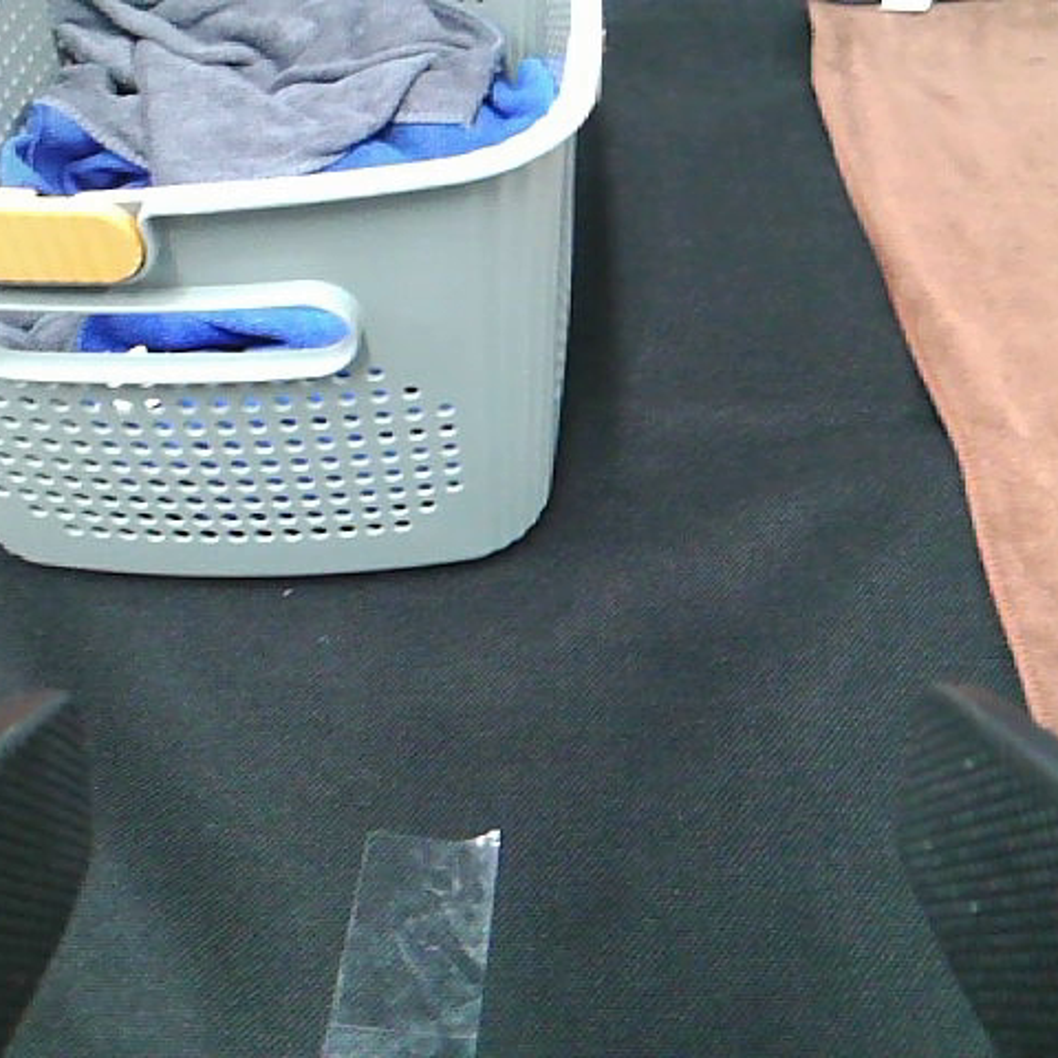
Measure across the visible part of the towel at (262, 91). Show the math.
True size ≈ 20.6 cm
Edges: (47, 91), (488, 91)
Size in the image = 488 − 47 = 441 px
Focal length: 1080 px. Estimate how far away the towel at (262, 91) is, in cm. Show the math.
Depth = focal length × true size ÷ size in the image = 1080 × 20.6 ÷ 441 = 50.4 cm
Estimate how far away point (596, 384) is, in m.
0.49
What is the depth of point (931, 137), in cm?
60.1
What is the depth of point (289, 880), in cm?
35.4
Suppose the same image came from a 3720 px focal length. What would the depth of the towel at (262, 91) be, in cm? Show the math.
Depth = focal length × true size ÷ size in the image = 3720 × 20.6 ÷ 441 = 173.8 cm
